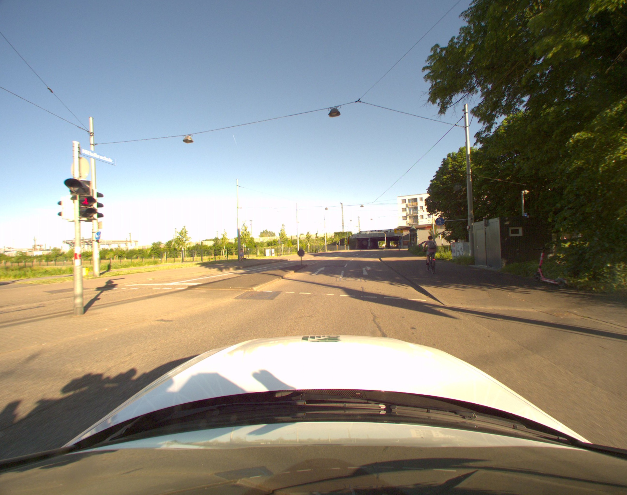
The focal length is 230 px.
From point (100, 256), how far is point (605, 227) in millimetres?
24620

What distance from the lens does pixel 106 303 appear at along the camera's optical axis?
7.01 metres

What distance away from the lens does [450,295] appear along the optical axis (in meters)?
6.99

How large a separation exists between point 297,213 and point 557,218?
41.2 m

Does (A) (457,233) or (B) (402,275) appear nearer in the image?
(B) (402,275)

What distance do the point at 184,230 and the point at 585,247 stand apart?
4121 centimetres

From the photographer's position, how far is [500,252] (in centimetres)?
1182

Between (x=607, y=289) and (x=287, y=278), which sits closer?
(x=607, y=289)

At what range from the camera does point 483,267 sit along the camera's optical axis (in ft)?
42.4

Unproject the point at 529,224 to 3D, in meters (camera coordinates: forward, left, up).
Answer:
(11.48, -10.36, 1.06)

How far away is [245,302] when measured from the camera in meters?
6.61

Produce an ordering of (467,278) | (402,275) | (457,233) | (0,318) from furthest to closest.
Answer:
(457,233), (402,275), (467,278), (0,318)

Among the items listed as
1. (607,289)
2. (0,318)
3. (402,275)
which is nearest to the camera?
(0,318)

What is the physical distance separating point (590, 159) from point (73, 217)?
43.2 ft

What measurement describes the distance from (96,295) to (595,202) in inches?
680

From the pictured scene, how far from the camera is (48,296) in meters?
10.1

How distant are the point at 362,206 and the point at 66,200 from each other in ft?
120

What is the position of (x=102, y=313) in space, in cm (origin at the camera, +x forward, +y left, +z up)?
(571, 525, -162)

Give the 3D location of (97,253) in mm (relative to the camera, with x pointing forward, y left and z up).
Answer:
(15656, 14715, -459)

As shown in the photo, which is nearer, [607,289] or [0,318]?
[0,318]

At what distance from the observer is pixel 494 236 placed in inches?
483

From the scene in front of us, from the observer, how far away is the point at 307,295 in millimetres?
7505

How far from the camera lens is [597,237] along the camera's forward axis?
6793 mm
